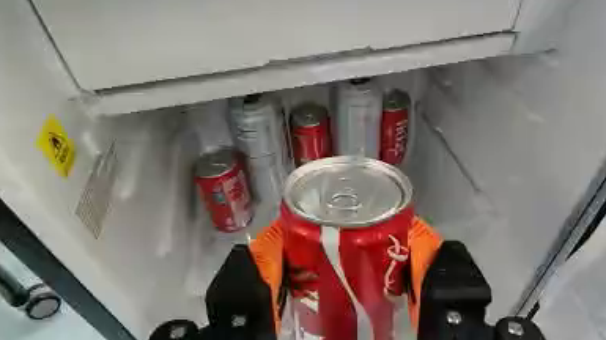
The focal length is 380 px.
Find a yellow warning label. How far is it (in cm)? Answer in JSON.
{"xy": [54, 142], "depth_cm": 23.1}
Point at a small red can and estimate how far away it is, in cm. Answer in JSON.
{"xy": [222, 178], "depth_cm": 42.2}
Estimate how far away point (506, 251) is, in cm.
48.9
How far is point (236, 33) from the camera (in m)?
0.25
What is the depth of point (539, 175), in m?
0.40
